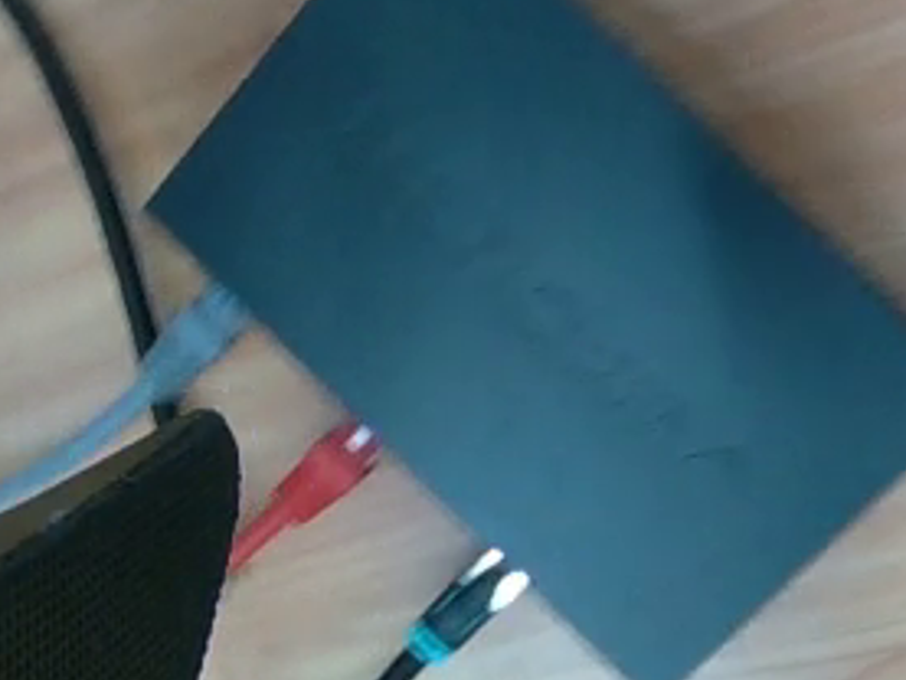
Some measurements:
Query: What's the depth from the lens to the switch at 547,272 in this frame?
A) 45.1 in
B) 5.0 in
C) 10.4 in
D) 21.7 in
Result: C) 10.4 in
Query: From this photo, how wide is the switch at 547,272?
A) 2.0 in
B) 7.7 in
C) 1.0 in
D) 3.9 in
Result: D) 3.9 in
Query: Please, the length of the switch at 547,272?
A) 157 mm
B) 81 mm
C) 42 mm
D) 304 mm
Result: A) 157 mm
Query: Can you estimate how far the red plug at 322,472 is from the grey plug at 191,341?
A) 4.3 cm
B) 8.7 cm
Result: A) 4.3 cm
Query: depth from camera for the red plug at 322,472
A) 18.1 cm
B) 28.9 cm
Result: B) 28.9 cm
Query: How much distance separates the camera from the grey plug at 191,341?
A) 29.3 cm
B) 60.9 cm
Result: A) 29.3 cm
